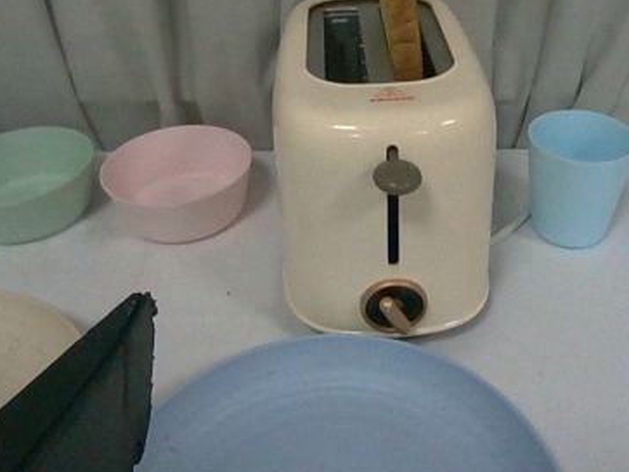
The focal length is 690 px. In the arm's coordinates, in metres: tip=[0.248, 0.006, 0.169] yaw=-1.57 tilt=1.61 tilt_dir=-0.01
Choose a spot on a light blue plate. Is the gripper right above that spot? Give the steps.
Light blue plate: pixel (343, 455)
Spot straight below the gripper: below the image
Offset right in the image: about -0.019 m
Offset up in the image: about 0.164 m
Image right, in the arm's axes = (cos(yaw), sin(yaw)) = (cos(-1.57), sin(-1.57)) = (0.001, -1.000)
Image up, in the arm's axes = (-sin(yaw), cos(yaw)) = (1.000, 0.001)
Move = offset right * image right + offset up * image up = -0.019 * (0.001, -1.000) + 0.164 * (1.000, 0.001) = (0.164, 0.019) m
Target = tip + move = (0.248, 0.006) + (0.164, 0.019) = (0.412, 0.025) m
Distance to move = sqrt(0.164^2 + 0.019^2) = 0.165 m
Lined up (within 0.02 m)? 0.165 >= 0.02, so no
